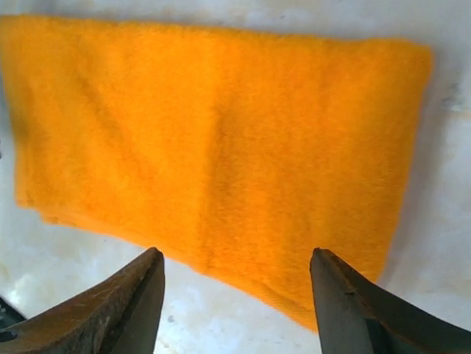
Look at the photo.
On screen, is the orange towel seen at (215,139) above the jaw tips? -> Yes.
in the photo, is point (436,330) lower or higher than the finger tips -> Lower.
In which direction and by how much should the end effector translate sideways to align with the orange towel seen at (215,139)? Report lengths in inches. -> 0.6 inches left.
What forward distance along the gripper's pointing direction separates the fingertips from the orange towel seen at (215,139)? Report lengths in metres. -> 0.080 metres.
